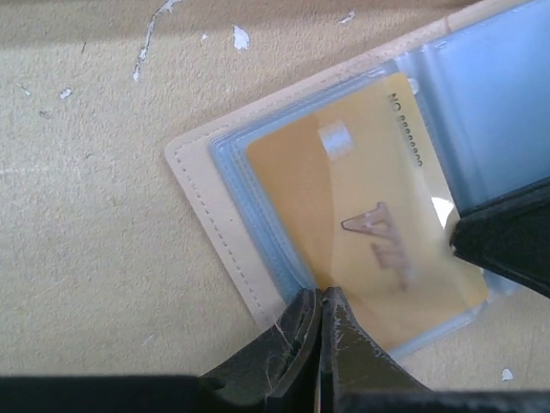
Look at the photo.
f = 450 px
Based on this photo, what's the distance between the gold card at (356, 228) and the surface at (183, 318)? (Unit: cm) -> 6.3 cm
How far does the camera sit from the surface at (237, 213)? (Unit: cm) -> 15.0 cm
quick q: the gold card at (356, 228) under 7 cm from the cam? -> No
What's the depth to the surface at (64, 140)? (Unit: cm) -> 14.1 cm
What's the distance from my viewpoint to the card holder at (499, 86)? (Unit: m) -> 0.142 m
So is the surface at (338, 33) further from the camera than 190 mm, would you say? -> No
